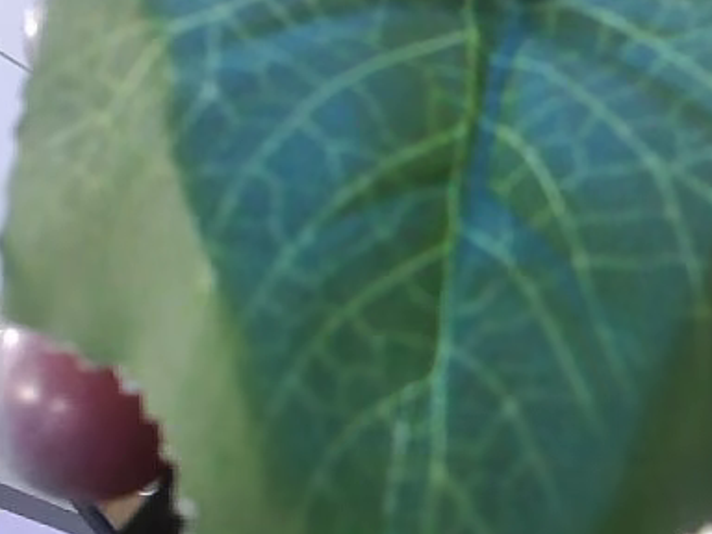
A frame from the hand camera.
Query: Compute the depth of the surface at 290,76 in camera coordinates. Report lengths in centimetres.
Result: 6.1 centimetres
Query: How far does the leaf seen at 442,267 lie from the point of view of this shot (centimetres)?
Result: 6.0 centimetres
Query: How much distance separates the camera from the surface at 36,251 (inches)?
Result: 2.5 inches
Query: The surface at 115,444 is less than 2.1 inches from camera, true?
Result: no
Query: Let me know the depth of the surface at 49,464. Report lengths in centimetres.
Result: 8.1 centimetres
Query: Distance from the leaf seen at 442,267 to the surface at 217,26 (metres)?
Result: 0.022 metres
